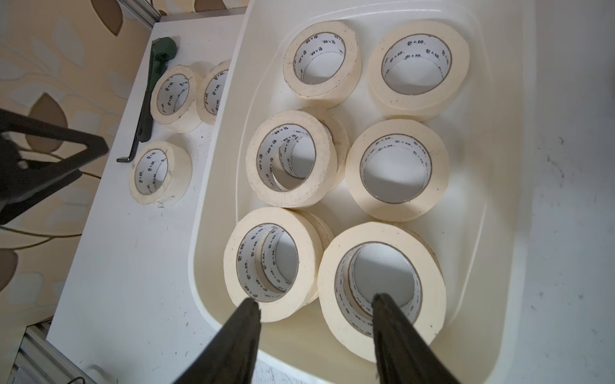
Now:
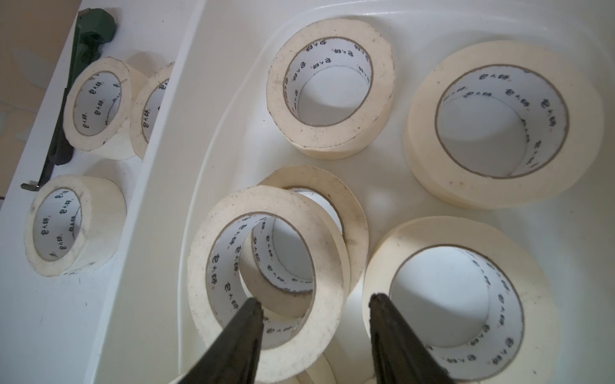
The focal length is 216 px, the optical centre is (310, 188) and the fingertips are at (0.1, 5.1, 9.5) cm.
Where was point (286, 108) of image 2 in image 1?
[296, 77]
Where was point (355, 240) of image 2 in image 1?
[339, 141]
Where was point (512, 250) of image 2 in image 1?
[423, 129]
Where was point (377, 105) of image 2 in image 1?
[348, 66]
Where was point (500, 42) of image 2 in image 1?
[416, 21]
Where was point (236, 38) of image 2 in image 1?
[263, 40]
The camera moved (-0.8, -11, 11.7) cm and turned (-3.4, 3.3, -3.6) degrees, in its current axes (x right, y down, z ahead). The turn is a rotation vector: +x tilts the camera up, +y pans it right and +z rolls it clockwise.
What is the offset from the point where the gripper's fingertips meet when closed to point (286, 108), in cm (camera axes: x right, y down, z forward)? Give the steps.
In image 1: (296, 77)
Lens distortion: small, but non-square pixels can throw off triangulation
Depth: about 19.8 cm
Right of the camera: about -2.2 cm
Down from the camera: about -6.9 cm
From the fingertips = (right, down, depth) - fingertips = (-2.2, -6.9, 19.8) - (0.1, 5.1, 9.5) = (-2.3, -12.0, 10.3) cm
Between the fingers? no
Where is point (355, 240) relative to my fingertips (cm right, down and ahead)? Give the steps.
In image 1: (339, 141)
Lens distortion: small, but non-square pixels can throw off triangulation
Depth: about 16.7 cm
Right of the camera: about 3.5 cm
Down from the camera: about 3.7 cm
From the fingertips = (right, down, depth) - fingertips = (3.5, 3.7, 16.7) - (0.1, 5.1, 9.5) = (3.4, -1.4, 7.2) cm
Between the fingers? no
